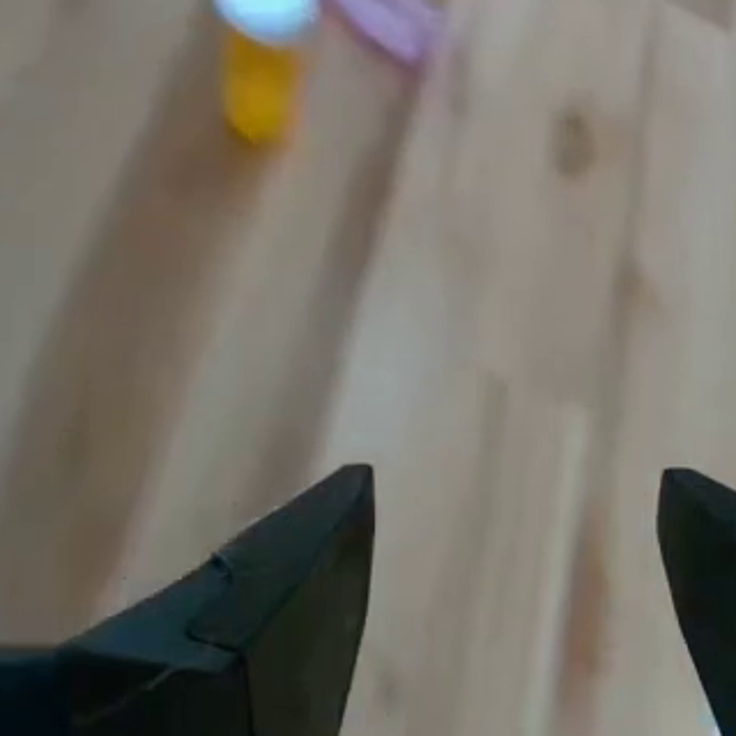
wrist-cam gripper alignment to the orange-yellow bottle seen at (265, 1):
6.7 cm left / 8.3 cm up
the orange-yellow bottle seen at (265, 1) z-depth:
21.2 cm
